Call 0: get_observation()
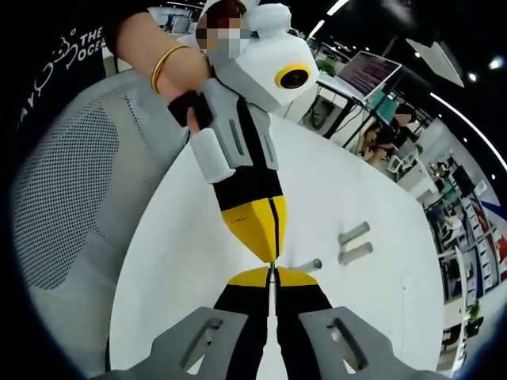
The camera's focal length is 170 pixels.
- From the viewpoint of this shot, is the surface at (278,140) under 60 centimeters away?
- Yes.
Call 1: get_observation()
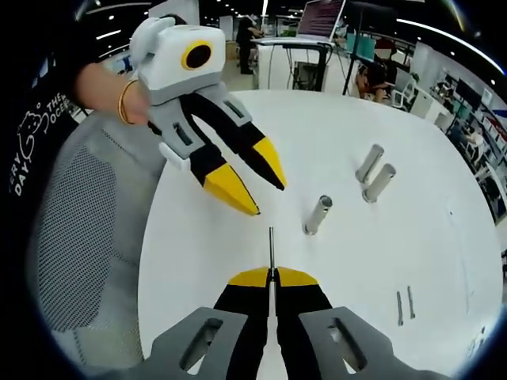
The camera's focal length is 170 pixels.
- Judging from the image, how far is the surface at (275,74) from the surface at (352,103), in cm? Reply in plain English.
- Close to 156.3 centimeters.
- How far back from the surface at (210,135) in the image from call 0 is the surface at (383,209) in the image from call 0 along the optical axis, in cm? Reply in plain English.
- That's about 34.0 centimeters.
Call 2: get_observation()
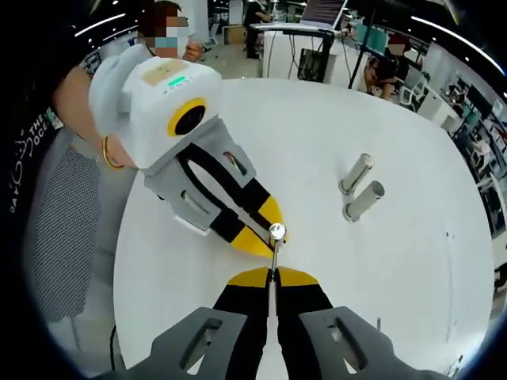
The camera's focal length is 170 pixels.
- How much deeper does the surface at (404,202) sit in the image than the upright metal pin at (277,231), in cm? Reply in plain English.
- Around 9.0 centimeters, I think.
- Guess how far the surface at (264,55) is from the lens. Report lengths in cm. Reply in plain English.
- Its depth is about 137.3 centimeters.
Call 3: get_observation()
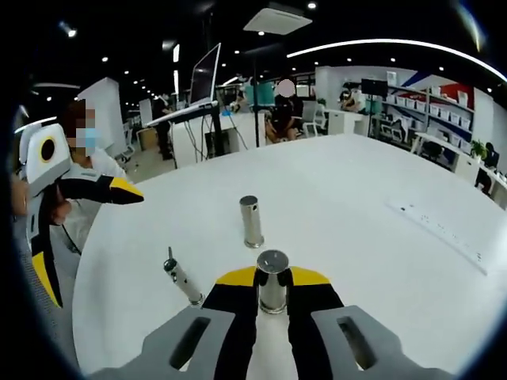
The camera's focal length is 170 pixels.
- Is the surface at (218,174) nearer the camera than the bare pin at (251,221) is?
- No.
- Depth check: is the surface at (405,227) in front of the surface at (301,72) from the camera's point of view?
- Yes.
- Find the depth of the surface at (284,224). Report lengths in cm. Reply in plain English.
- It's about 23.7 centimeters away.
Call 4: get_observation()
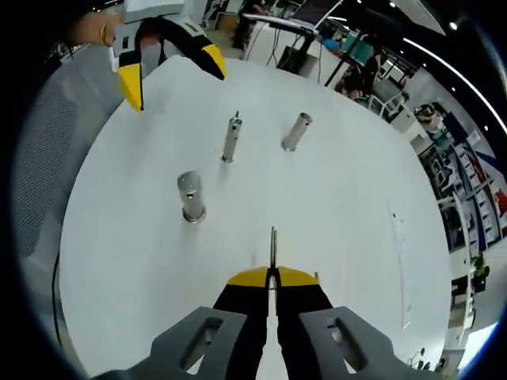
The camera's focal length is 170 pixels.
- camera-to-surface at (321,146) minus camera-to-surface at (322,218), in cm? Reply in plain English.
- Approximately 7.3 centimeters.
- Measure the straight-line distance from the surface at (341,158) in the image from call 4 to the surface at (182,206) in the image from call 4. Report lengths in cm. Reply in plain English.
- My estimate is 28.6 centimeters.
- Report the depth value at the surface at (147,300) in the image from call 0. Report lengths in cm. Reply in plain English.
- 12.5 centimeters, roughly.
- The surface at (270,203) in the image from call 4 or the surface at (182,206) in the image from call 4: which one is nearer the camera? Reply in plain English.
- Looks like the surface at (182,206) in the image from call 4.
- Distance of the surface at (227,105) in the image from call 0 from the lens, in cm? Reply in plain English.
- 9.6 centimeters from the camera.
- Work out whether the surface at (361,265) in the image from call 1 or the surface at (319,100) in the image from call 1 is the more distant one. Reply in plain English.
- Farther: the surface at (319,100) in the image from call 1
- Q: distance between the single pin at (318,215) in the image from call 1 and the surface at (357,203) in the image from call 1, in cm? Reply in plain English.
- It's about 10.0 centimeters.
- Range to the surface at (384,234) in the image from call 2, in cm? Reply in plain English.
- 18.4 centimeters, roughly.
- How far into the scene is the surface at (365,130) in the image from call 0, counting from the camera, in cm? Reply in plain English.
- It's 177.5 centimeters away.
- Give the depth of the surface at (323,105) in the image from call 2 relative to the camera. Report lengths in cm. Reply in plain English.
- It's about 32.9 centimeters away.
